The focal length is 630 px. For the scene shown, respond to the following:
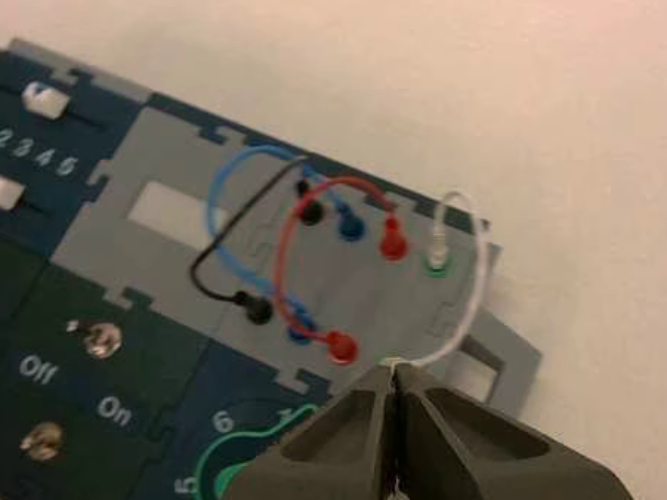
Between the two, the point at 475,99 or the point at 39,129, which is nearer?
the point at 39,129

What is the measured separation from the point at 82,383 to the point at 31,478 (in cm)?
4.8

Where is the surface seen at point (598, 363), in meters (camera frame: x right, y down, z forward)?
(0.155, 0.066, 0.359)

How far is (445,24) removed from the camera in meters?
0.451

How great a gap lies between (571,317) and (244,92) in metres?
0.267

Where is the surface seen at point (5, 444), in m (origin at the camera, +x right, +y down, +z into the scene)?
(-0.156, 0.093, 0.298)

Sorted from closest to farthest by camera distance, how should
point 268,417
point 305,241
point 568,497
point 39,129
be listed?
point 568,497, point 268,417, point 305,241, point 39,129

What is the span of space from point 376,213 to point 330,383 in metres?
0.087

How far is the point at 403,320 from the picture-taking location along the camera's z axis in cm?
29.4

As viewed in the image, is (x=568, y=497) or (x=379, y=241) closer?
(x=568, y=497)

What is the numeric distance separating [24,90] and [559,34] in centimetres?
34.5

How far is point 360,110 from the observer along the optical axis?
1.428ft

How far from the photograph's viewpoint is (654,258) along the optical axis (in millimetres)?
376

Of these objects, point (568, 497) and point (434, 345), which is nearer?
point (568, 497)

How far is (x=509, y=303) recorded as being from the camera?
0.378 metres

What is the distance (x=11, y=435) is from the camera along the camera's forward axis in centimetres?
29.9

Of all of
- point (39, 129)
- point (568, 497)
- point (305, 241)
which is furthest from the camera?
point (39, 129)

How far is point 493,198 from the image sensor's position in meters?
0.402

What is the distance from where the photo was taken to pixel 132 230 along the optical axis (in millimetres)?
328

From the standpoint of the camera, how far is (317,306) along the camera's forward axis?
0.302 metres

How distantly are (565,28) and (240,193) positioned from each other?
26.8cm

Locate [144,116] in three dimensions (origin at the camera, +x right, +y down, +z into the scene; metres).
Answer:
(-0.103, -0.073, 0.350)

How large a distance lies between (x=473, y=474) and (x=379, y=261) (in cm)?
22.7
